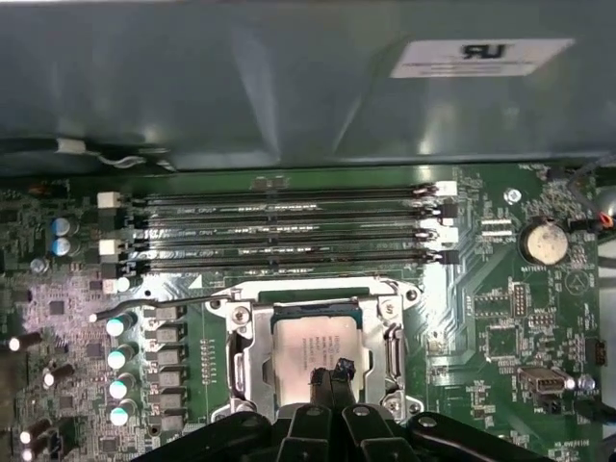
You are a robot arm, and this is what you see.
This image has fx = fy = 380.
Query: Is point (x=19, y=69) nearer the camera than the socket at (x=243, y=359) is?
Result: yes
